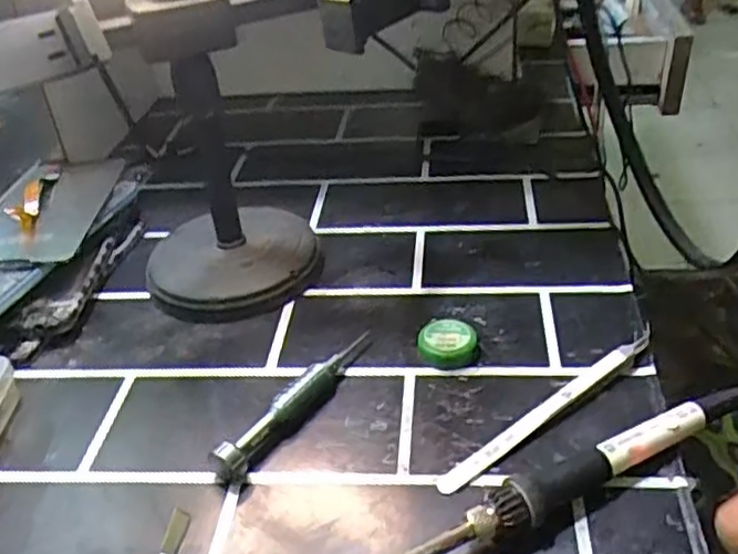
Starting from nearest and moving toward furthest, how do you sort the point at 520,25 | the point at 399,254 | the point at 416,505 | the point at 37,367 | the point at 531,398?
1. the point at 416,505
2. the point at 531,398
3. the point at 37,367
4. the point at 399,254
5. the point at 520,25

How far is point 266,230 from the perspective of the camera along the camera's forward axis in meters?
0.479

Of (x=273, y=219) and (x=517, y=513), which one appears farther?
(x=273, y=219)

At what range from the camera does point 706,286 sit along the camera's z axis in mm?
1593

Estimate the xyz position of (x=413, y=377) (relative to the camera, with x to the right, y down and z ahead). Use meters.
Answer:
(0.023, 0.052, 0.387)

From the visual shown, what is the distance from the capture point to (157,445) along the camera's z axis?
1.198 feet

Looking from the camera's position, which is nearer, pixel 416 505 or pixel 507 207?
pixel 416 505

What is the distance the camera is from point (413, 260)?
1.562ft

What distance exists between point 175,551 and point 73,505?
0.200ft

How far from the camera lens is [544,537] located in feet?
0.997

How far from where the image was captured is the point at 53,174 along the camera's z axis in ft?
1.748

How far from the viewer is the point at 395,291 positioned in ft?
1.470

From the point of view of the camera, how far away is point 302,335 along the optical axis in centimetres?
43.0

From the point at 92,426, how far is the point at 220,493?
86 mm

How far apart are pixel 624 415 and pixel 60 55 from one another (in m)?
0.314

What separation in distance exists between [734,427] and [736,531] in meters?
1.201

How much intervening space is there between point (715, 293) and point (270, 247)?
135.8cm

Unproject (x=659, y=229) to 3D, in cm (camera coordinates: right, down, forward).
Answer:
(52.6, -8.6, 133.8)

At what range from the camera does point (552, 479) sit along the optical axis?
310 mm

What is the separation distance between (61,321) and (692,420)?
33.9cm

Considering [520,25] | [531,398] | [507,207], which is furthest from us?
[520,25]

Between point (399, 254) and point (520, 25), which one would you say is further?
point (520, 25)

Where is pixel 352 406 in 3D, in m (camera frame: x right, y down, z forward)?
(-0.008, 0.065, 0.374)
